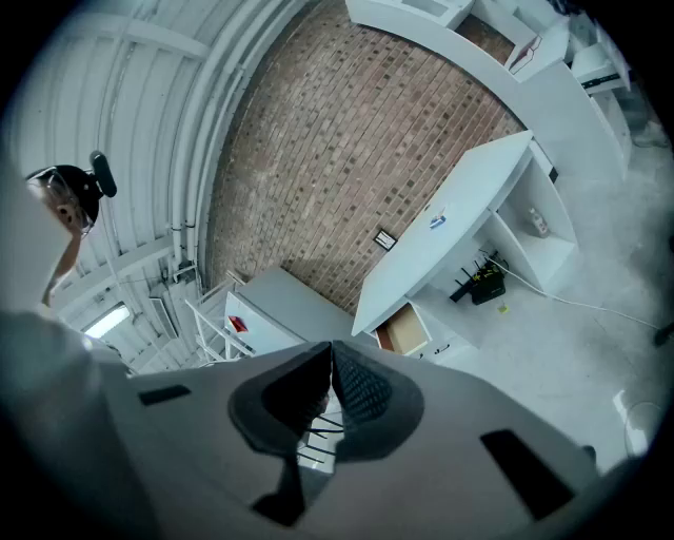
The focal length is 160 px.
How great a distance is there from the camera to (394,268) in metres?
0.89

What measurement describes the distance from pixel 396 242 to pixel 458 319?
691 millimetres

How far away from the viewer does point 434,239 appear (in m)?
0.64

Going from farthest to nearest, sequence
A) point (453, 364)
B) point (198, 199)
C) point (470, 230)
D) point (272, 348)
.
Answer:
point (198, 199) → point (272, 348) → point (453, 364) → point (470, 230)

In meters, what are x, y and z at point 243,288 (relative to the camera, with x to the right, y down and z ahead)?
(-0.663, 0.158, 1.088)

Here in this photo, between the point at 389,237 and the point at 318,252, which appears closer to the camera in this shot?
the point at 389,237

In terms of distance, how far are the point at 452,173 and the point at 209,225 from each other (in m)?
2.42

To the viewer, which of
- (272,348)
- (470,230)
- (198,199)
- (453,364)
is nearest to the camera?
(470,230)

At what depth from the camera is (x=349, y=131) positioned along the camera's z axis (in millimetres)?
914

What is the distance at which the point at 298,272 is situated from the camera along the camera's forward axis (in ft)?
5.03

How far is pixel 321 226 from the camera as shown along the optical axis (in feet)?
4.18

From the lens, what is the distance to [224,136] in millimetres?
1121

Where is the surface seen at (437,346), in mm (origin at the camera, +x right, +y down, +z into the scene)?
(634, 486, 823)

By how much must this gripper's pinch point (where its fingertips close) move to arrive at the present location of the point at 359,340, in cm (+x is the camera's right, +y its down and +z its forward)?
(23.1, 58.1, 120.5)

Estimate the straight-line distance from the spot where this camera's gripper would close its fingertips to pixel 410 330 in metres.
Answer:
0.86

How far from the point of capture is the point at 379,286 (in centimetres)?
93.4

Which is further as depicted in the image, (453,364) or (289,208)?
(289,208)

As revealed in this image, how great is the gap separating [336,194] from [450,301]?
119.3 centimetres

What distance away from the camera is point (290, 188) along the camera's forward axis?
1203 millimetres

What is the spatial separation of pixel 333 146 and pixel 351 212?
0.50 m

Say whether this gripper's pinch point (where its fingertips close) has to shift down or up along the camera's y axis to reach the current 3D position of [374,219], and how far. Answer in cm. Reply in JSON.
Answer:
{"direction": "up", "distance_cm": 40.0}

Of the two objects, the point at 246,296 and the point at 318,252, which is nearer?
the point at 246,296

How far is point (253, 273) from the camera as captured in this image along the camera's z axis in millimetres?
1725

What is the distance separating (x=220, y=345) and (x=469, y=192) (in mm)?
3106

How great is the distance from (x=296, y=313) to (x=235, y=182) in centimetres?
135.0

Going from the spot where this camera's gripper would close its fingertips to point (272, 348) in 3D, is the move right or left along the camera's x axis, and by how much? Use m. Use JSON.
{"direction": "left", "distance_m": 0.474}

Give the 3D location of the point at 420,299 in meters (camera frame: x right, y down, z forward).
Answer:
(0.463, 0.171, 0.786)
